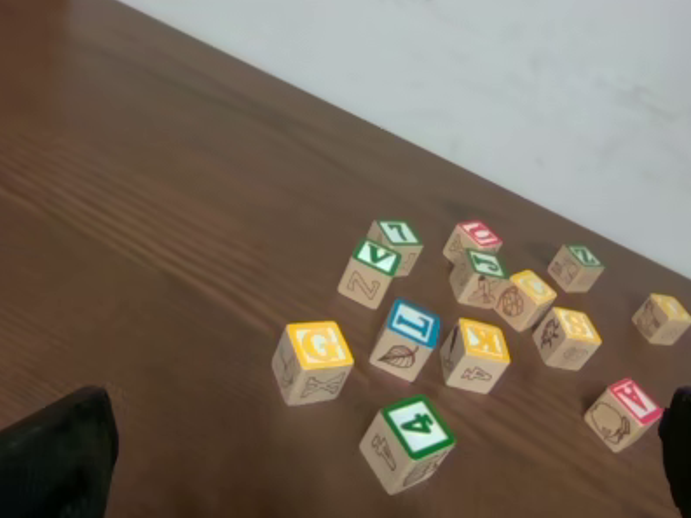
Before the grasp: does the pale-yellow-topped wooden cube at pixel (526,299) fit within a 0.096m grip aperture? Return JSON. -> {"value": true}
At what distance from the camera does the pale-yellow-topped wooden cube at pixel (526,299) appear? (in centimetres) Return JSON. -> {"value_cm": 40.8}
